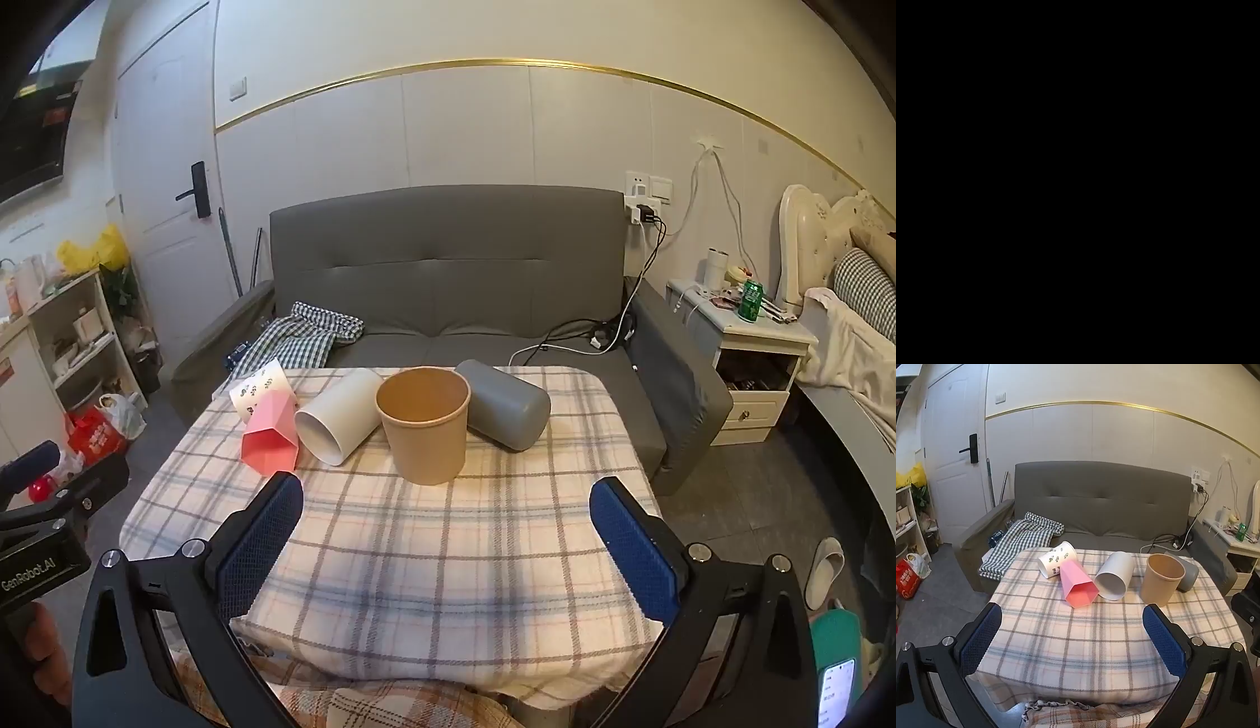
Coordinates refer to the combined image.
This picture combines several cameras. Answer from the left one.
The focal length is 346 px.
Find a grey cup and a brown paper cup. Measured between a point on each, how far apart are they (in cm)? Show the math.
Grey cup: at (506, 406), depth ≈ 33.3 cm
Brown paper cup: at (426, 431), depth ≈ 27.8 cm
Difference across the image ≈ 7.7 cm
Depth difference = 33.3 − 27.8 = 5.5 cm
Distance = √(difference across the image² + depth difference²) = √(7.7² + 5.5²) = 9.5 cm
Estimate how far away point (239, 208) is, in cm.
105.6
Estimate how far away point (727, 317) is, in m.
0.712
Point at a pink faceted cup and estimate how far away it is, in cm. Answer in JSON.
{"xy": [271, 436], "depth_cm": 33.8}
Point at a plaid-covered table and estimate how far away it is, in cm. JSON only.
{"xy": [448, 549], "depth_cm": 26.2}
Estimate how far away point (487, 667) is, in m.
0.171
